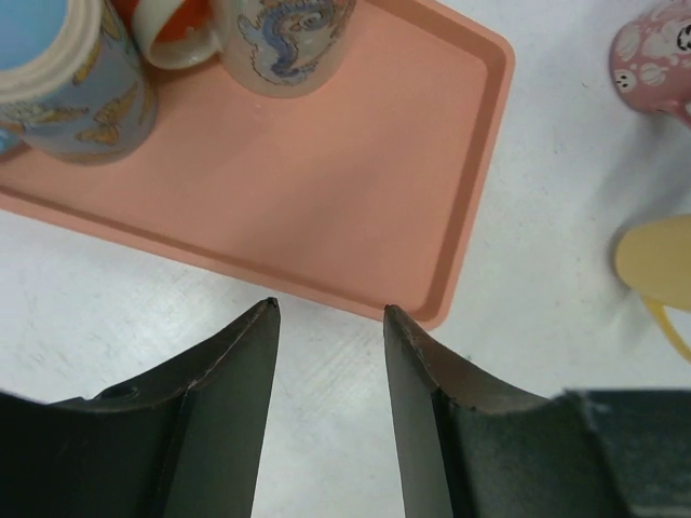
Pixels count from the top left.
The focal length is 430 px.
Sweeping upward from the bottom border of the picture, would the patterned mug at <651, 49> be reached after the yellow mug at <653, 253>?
yes
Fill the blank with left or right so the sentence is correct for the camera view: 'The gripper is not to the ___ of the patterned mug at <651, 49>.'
right
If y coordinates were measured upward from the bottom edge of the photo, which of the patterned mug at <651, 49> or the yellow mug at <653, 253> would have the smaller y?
the yellow mug
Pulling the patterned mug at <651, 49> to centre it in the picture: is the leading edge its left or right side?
left
